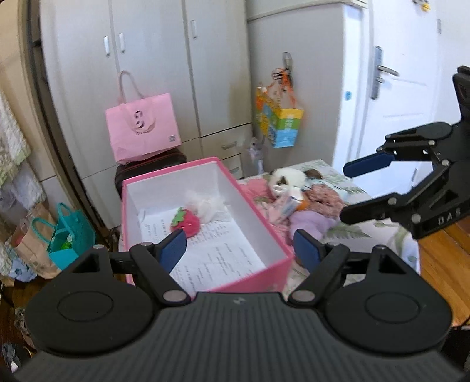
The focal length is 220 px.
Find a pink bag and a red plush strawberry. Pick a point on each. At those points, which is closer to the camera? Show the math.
Pink bag: at (142, 127), depth: about 88.5 cm
Red plush strawberry: at (185, 219), depth: about 40.6 cm
Compare the depths: 40.6 < 88.5
Closer: red plush strawberry
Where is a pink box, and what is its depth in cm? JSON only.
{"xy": [152, 195], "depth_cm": 44.1}
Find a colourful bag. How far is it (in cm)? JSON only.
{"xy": [281, 114], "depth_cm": 84.9}
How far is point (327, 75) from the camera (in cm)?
68.6
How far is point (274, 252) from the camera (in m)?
0.293
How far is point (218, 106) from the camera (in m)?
1.159
